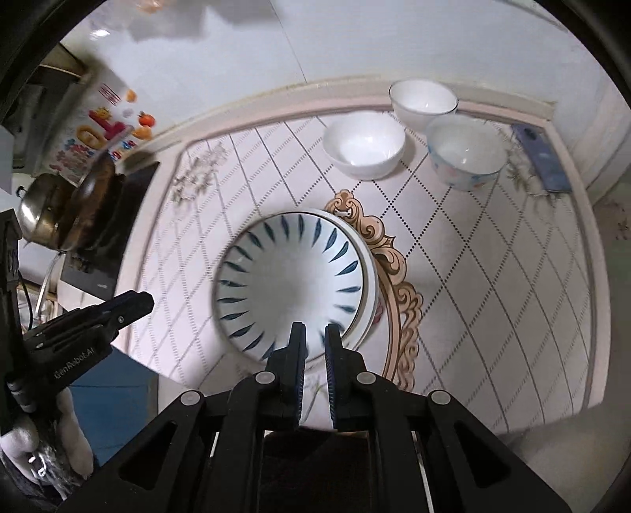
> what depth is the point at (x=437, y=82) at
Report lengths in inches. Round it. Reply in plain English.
The point at (x=437, y=82) sits 11 inches from the camera.
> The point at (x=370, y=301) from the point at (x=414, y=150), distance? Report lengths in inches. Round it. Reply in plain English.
Measured point to point, the point at (x=370, y=301) and the point at (x=414, y=150) are 10 inches apart.
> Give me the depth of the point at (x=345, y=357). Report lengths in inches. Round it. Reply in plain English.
Seen from the camera, the point at (x=345, y=357) lies at a depth of 4 inches.
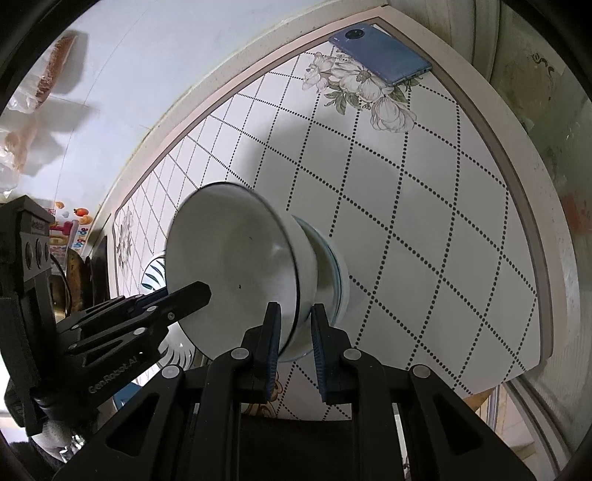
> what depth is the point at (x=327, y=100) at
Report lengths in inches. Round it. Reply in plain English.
The point at (x=327, y=100) sits 9 inches from the camera.
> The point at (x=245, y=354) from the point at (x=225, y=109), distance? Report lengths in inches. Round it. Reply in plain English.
Measured point to point, the point at (x=245, y=354) and the point at (x=225, y=109) are 15 inches apart.
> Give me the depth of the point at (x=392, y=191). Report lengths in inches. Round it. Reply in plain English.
Seen from the camera, the point at (x=392, y=191) lies at a depth of 8 inches.
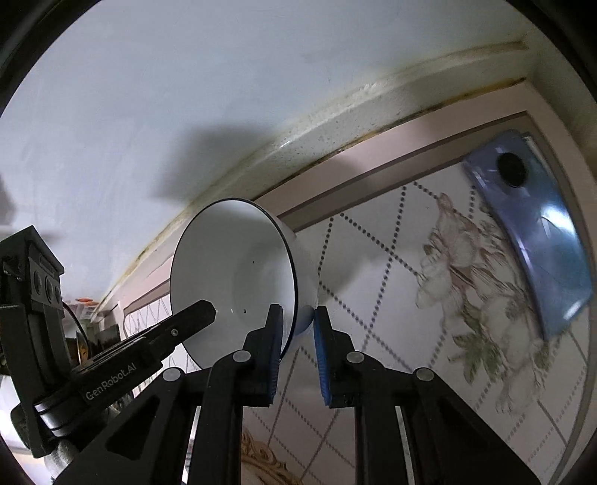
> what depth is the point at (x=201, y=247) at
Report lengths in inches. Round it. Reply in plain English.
The point at (x=201, y=247) sits 6 inches from the camera.
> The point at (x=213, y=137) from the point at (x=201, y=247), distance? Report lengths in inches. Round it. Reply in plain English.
Measured point to point, the point at (x=213, y=137) and the point at (x=201, y=247) are 4 inches apart.
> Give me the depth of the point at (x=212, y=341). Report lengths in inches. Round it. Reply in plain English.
Seen from the camera, the point at (x=212, y=341) lies at a depth of 6 inches.
